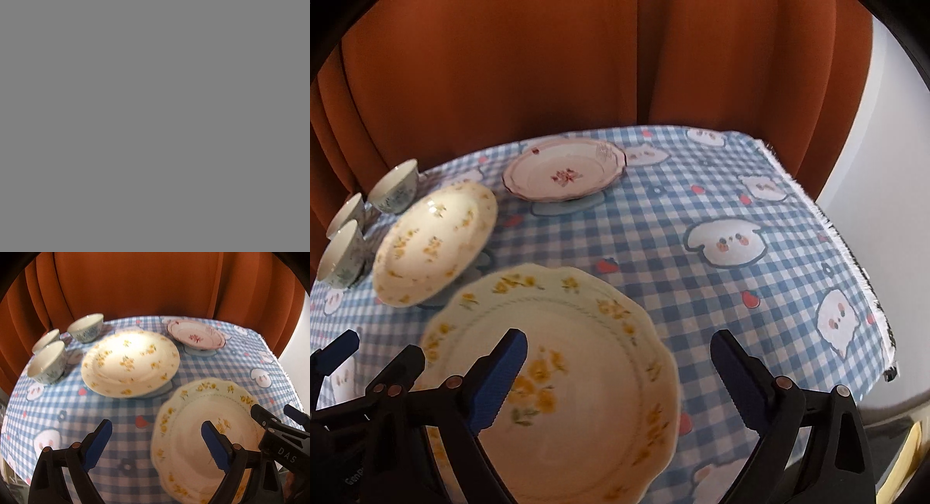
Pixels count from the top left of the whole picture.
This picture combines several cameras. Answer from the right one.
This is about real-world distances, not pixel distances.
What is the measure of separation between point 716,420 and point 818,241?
1.023 ft

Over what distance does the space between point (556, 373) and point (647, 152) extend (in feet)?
1.23

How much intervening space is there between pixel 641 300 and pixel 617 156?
213 millimetres

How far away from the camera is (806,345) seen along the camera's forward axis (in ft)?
0.61

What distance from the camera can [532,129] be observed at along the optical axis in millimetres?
402

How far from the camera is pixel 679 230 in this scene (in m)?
0.27

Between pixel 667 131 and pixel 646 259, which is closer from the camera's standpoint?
pixel 646 259

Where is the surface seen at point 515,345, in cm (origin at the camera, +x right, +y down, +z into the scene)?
(-4.6, 3.5, 9.6)

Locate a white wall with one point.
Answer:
(891,136)

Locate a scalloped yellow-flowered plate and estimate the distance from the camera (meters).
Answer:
[582,406], 0.154 meters

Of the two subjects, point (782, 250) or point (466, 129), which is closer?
point (782, 250)

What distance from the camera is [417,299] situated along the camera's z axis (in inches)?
6.69

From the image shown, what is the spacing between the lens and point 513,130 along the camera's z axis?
0.39 meters

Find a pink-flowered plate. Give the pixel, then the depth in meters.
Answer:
(561, 175), 0.327 meters

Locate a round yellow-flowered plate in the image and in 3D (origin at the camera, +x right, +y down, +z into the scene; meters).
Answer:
(434, 241), at (-0.247, -0.034, 0.250)

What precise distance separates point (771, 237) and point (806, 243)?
0.237 ft

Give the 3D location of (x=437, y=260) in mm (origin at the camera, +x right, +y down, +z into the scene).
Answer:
(-220, -6, 229)

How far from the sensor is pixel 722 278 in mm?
234

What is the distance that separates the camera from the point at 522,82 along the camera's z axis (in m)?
0.31

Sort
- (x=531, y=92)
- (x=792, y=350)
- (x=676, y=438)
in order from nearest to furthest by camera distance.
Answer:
1. (x=676, y=438)
2. (x=792, y=350)
3. (x=531, y=92)

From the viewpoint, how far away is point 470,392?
6.0 centimetres
